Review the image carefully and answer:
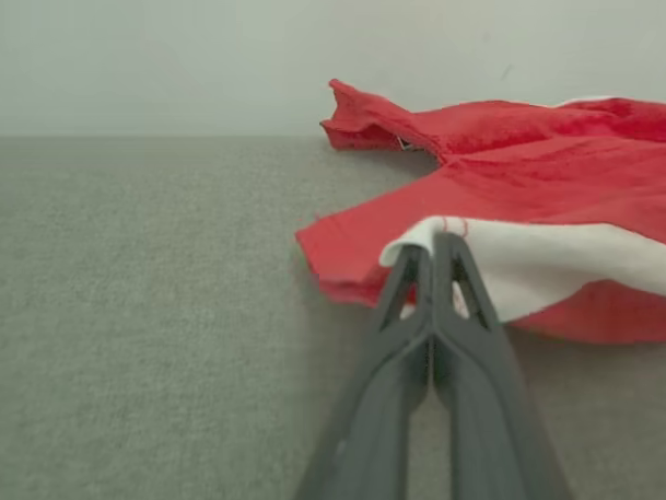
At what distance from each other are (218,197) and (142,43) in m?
0.240

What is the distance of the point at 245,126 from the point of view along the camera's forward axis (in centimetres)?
49.3

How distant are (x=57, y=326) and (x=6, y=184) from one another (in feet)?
0.384

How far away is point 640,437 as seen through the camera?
0.544 feet

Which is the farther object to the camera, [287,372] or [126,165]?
[126,165]

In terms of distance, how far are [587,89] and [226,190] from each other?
1.360 ft

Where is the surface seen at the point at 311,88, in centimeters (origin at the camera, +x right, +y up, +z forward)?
(-2.0, 14.6, 47.8)

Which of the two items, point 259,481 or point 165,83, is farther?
point 165,83

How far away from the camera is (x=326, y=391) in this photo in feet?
0.586

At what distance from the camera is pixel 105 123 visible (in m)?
0.478

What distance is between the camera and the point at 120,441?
167 millimetres

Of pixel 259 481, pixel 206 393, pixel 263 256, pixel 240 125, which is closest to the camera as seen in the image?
pixel 259 481

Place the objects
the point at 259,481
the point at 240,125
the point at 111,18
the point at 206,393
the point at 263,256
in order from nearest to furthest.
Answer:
the point at 259,481
the point at 206,393
the point at 263,256
the point at 111,18
the point at 240,125

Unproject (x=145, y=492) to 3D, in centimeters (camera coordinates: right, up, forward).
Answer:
(-4.8, -6.3, 15.5)

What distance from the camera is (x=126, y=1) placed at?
0.421 meters

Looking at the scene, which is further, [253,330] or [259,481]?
[253,330]

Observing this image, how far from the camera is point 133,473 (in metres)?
0.159

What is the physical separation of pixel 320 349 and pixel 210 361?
0.036 metres

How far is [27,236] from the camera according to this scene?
24.4 cm

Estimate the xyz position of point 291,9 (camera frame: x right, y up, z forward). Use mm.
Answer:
(-36, 200, 437)

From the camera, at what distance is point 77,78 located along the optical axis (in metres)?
0.452

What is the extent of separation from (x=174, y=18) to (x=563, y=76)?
0.363m
